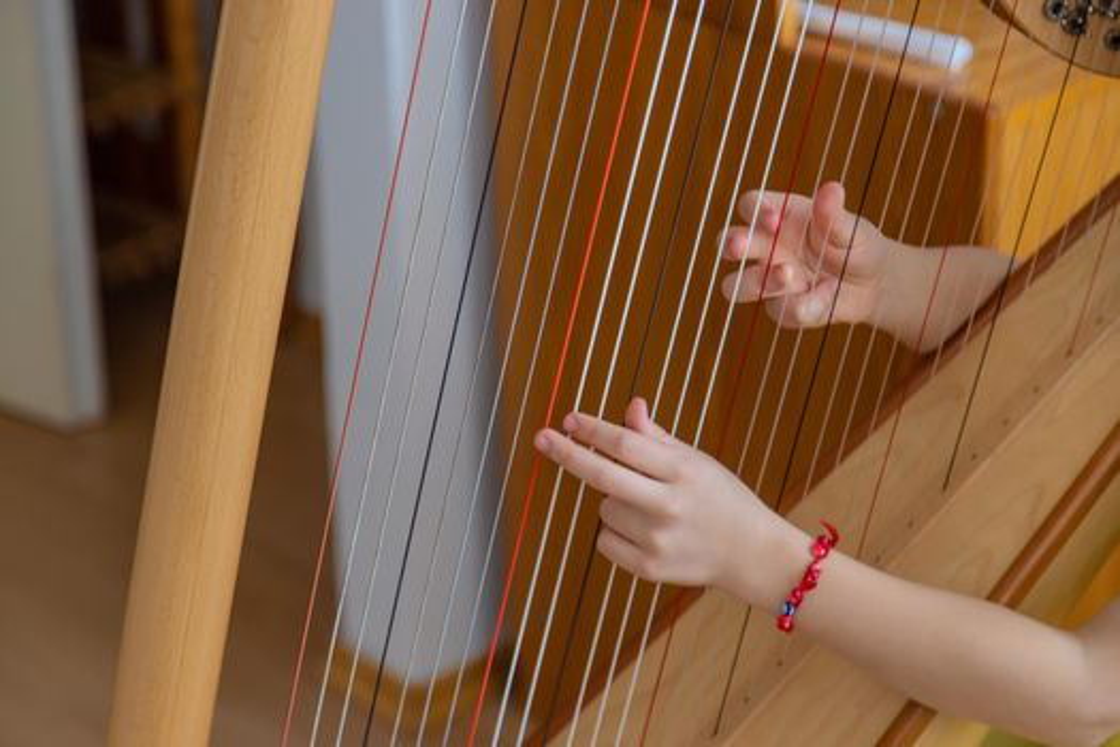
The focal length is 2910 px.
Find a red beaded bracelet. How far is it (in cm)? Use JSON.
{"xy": [807, 577], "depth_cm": 137.1}
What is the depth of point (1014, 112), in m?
1.621
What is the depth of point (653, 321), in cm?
180.1
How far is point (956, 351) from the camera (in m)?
1.552
